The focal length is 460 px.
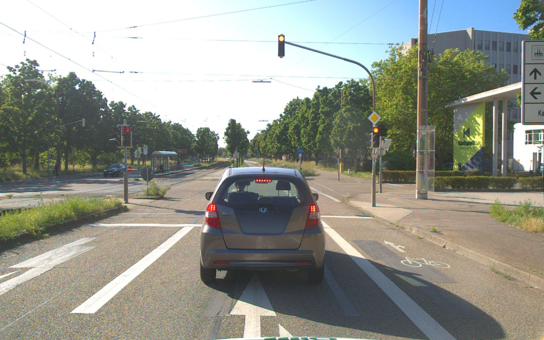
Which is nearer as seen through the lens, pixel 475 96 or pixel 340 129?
pixel 475 96

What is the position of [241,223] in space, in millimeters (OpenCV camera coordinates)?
(-439, 670, 5701)

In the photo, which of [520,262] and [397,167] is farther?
[397,167]

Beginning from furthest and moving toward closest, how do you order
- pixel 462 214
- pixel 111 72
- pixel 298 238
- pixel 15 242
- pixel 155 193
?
1. pixel 155 193
2. pixel 111 72
3. pixel 462 214
4. pixel 15 242
5. pixel 298 238

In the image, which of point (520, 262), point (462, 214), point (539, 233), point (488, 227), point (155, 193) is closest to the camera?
point (520, 262)

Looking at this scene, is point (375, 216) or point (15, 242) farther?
point (375, 216)

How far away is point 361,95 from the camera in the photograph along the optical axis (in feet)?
180

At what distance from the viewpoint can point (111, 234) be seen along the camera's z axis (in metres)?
10.3

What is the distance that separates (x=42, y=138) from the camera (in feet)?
182

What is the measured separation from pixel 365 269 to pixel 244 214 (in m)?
2.47

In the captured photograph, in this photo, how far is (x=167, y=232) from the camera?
10.7 meters

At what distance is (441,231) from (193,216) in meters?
7.52

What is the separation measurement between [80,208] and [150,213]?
2868 millimetres

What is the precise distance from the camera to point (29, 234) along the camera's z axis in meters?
9.44

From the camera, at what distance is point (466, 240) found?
31.0 ft

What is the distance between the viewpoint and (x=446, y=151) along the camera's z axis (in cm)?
6349

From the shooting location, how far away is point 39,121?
176 ft

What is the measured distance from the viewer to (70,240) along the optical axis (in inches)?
381

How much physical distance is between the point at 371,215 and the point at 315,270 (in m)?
10.5

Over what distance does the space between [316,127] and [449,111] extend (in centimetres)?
2263

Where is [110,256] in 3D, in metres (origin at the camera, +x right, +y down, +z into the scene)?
(-2.83, 1.45, 7.80)

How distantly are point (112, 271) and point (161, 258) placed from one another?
3.62 feet

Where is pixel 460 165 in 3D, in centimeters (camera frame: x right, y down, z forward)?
(2087, -25, 5179)
